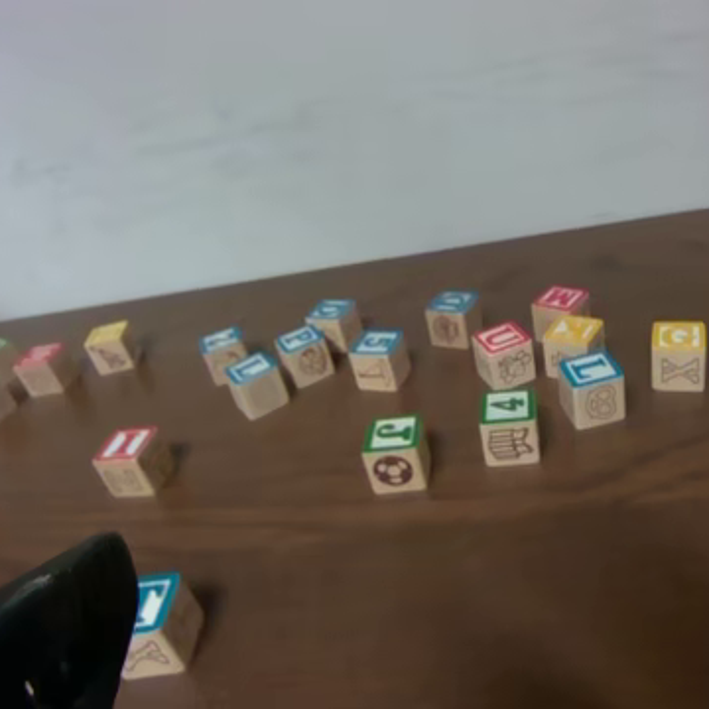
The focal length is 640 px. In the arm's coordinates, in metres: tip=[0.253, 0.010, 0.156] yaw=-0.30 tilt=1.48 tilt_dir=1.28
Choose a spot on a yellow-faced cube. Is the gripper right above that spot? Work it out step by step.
Yellow-faced cube: pixel (680, 337)
Going straight down, the gripper lands: below the picture
Offset right in the picture ≈ 0.117 m
Offset up in the picture ≈ 0.271 m
Picture right, in the arm's axes = (cos(yaw), sin(yaw)) = (cos(-0.30), sin(-0.30)) = (0.955, -0.296)
Picture up, in the arm's axes = (-sin(yaw), cos(yaw)) = (0.296, 0.955)
Move = offset right · picture right + offset up · picture up = 0.117 · (0.955, -0.296) + 0.271 · (0.296, 0.955) = (0.192, 0.224) m
Goal = tip + move = (0.253, 0.010) + (0.192, 0.224) = (0.445, 0.234) m
Distance to move = √(0.192² + 0.224²) = 0.295 m
Lined up (within 0.02 m)? 0.295 ≥ 0.02, so no
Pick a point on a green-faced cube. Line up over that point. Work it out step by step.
Green-faced cube: pixel (511, 410)
Going straight down, the gripper lands: below the picture
Offset right in the picture ≈ 0.011 m
Offset up in the picture ≈ 0.221 m
Picture right, in the arm's axes = (cos(yaw), sin(yaw)) = (cos(-0.30), sin(-0.30)) = (0.955, -0.296)
Picture up, in the arm's axes = (-sin(yaw), cos(yaw)) = (0.296, 0.955)
Move = offset right · picture right + offset up · picture up = 0.011 · (0.955, -0.296) + 0.221 · (0.296, 0.955) = (0.076, 0.208) m
Goal = tip + move = (0.253, 0.010) + (0.076, 0.208) = (0.329, 0.218) m
Distance to move = √(0.076² + 0.208²) = 0.221 m
Lined up before moving (within 0.02 m)? 0.221 ≥ 0.02, so no
